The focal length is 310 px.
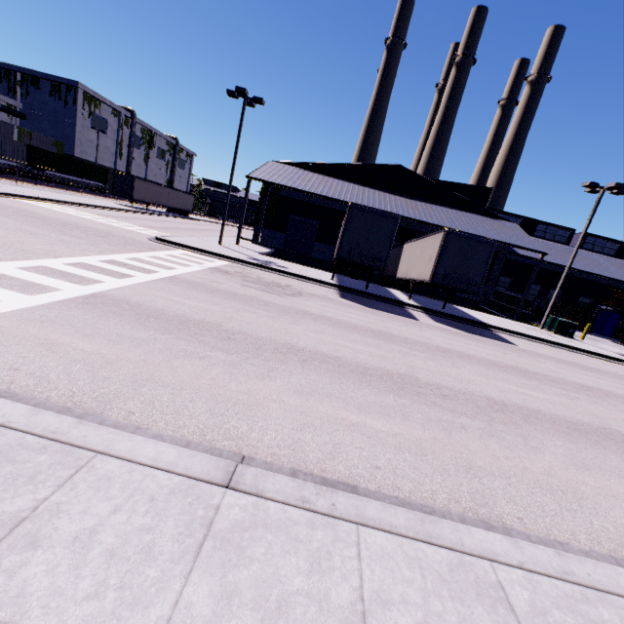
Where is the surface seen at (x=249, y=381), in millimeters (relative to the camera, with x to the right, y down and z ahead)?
(-1094, 1212, 5426)

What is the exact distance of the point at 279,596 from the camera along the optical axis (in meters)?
2.17

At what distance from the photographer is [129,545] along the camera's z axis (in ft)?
7.34

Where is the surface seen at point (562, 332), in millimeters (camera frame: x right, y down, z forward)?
(17234, 1445, 21500)

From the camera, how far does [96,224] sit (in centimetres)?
1889

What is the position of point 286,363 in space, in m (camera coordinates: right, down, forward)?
(-0.54, 1.07, 6.55)

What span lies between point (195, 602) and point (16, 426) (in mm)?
2384

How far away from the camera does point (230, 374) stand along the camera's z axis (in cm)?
550

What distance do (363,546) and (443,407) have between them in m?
4.35

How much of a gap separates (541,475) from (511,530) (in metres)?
1.92

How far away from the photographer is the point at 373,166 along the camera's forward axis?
1151 inches

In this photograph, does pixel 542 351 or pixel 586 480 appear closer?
pixel 586 480

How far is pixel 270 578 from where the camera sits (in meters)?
2.26

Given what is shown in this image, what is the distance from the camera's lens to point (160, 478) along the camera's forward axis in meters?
2.83

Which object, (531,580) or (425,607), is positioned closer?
(425,607)

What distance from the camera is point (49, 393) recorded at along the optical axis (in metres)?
3.91

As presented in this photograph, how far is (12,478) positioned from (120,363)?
8.60ft

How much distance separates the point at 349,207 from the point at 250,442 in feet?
44.7

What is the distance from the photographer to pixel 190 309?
8.30 m

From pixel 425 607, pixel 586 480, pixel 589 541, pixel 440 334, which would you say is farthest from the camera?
pixel 440 334

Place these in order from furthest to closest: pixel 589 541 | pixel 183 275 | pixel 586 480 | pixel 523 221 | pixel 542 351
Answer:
pixel 523 221
pixel 542 351
pixel 183 275
pixel 586 480
pixel 589 541

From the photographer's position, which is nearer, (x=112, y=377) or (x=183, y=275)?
(x=112, y=377)

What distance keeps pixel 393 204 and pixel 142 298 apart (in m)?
23.2
